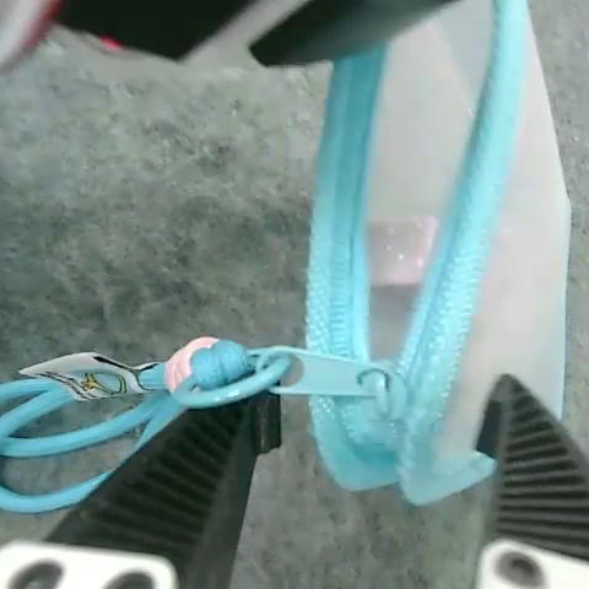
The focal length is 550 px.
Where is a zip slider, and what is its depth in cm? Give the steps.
Location: (324, 374)
Edges: (257, 364), (406, 394)
Apparent size = sqrt((406 - 257)^2 + (394 - 364)^2) = 152 px
Real size: about 2.9 cm
Distance from the camera = focal length * real size / apparent size = 550 * 2.9 / 152 = 10.5 cm
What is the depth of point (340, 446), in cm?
11.3
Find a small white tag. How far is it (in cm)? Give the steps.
Location: (90, 374)
Edges: (87, 352), (87, 399)
Apparent size = 399 - 352 = 47 px
Real size: about 1.6 cm
Distance from the camera = focal length * real size / apparent size = 550 * 1.6 / 47 = 18.7 cm
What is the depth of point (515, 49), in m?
0.119
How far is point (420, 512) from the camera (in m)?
0.240
